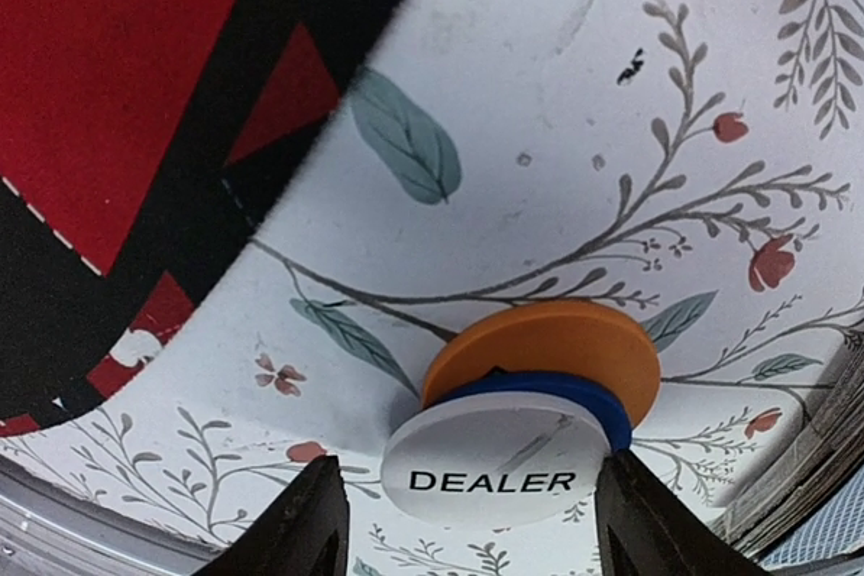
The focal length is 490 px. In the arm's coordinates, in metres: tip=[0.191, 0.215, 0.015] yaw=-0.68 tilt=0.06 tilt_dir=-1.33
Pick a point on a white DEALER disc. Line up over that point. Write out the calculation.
White DEALER disc: pixel (489, 459)
Where the gripper would land: (472, 477)
Offset right in the picture ≈ 0.003 m
Offset up in the picture ≈ 0.009 m
Picture right, in the arm's axes = (cos(yaw), sin(yaw)) = (cos(-0.68), sin(-0.68)) = (0.778, -0.629)
Picture up, in the arm's axes = (-sin(yaw), cos(yaw)) = (0.629, 0.778)
Move = offset right · picture right + offset up · picture up = 0.003 · (0.778, -0.629) + 0.009 · (0.629, 0.778) = (0.008, 0.005) m
New position = tip + move = (0.191, 0.215) + (0.008, 0.005) = (0.199, 0.220) m
Length of the move = √(0.008² + 0.005²) = 0.009 m
Lined up before moving (within 0.02 m)? 0.009 < 0.02, so yes
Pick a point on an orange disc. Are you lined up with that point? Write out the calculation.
Orange disc: pixel (581, 337)
Where the gripper would land: (472, 477)
Offset right in the picture ≈ 0.020 m
Offset up in the picture ≈ 0.033 m
Picture right, in the arm's axes = (cos(yaw), sin(yaw)) = (cos(-0.68), sin(-0.68)) = (0.778, -0.629)
Picture up, in the arm's axes = (-sin(yaw), cos(yaw)) = (0.629, 0.778)
Move = offset right · picture right + offset up · picture up = 0.020 · (0.778, -0.629) + 0.033 · (0.629, 0.778) = (0.036, 0.013) m
New position = tip + move = (0.191, 0.215) + (0.036, 0.013) = (0.227, 0.228) m
Length of the move = √(0.036² + 0.013²) = 0.038 m
Lined up (within 0.02 m)? 0.038 ≥ 0.02, so no
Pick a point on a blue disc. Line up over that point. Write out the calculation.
Blue disc: pixel (573, 388)
Where the gripper would land: (472, 477)
Offset right in the picture ≈ 0.019 m
Offset up in the picture ≈ 0.022 m
Picture right, in the arm's axes = (cos(yaw), sin(yaw)) = (cos(-0.68), sin(-0.68)) = (0.778, -0.629)
Picture up, in the arm's axes = (-sin(yaw), cos(yaw)) = (0.629, 0.778)
Move = offset right · picture right + offset up · picture up = 0.019 · (0.778, -0.629) + 0.022 · (0.629, 0.778) = (0.029, 0.005) m
New position = tip + move = (0.191, 0.215) + (0.029, 0.005) = (0.220, 0.220) m
Length of the move = √(0.029² + 0.005²) = 0.029 m
Lined up before moving (within 0.02 m)? 0.029 ≥ 0.02, so no
